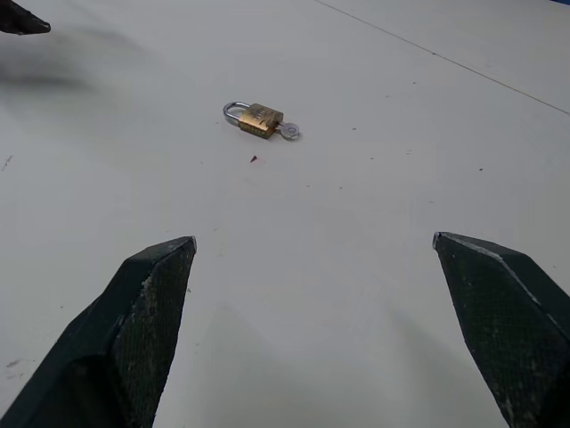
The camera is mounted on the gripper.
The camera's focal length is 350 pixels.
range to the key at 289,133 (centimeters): 23.7
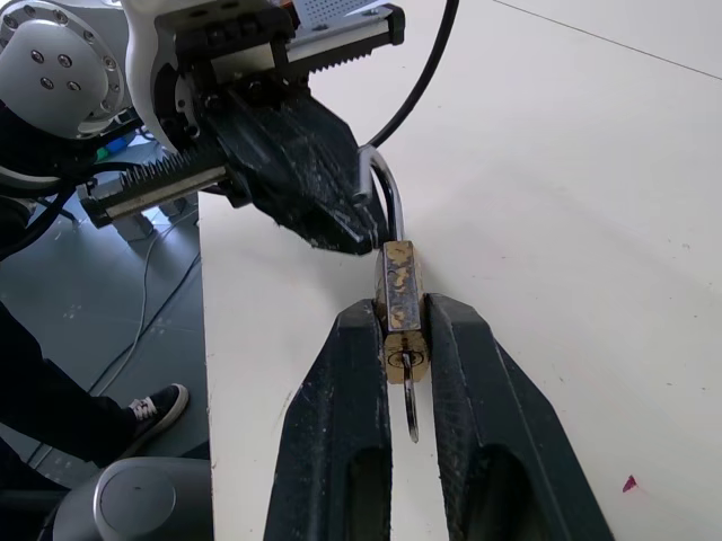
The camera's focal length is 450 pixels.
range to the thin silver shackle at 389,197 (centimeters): 11.1
